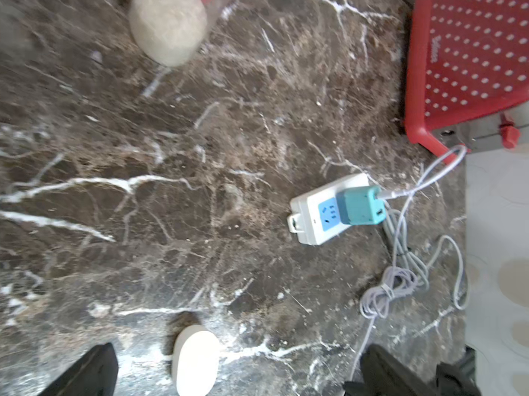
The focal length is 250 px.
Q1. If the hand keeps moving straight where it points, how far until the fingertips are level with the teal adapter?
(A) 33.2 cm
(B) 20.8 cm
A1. (B) 20.8 cm

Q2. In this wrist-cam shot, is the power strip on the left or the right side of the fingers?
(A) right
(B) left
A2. (A) right

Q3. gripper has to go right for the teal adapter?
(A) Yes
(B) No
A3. (A) Yes

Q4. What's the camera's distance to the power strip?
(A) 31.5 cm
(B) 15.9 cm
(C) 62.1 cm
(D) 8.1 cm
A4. (A) 31.5 cm

